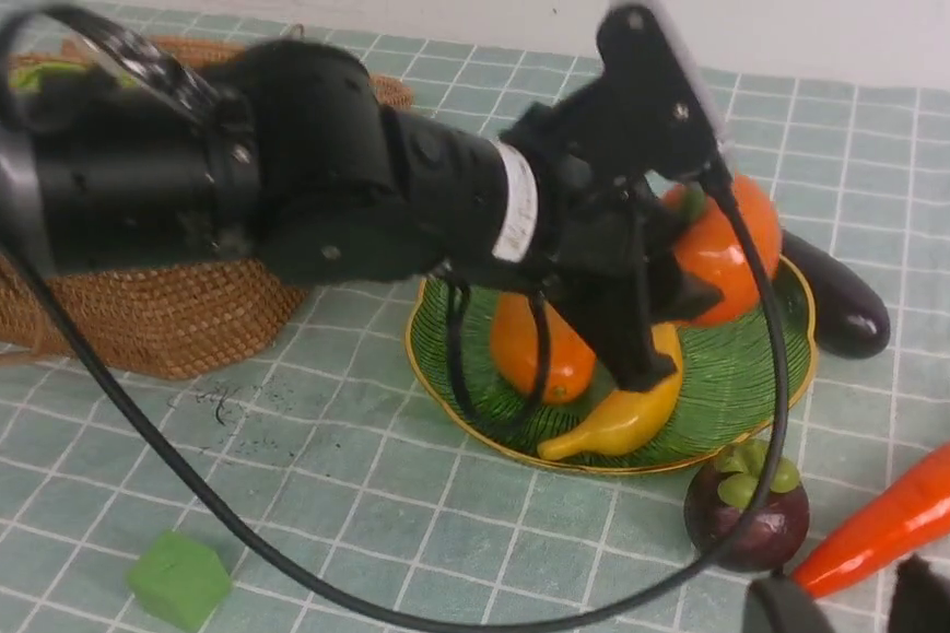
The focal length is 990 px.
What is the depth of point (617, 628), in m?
0.517
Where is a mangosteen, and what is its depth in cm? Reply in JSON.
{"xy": [765, 548], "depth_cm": 50.3}
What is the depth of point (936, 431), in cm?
59.0
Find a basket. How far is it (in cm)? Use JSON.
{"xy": [177, 320], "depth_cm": 61.5}
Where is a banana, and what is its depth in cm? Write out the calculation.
Location: (629, 417)
Opposite edges: (609, 393), (653, 436)
Apparent size = √((653 - 609)² + (436 - 393)²) = 62 px
True size ≈ 3.6 cm
Distance from the camera = focal length × true size / apparent size = 990 × 3.6 / 62 = 57.5 cm
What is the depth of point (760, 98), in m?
0.841
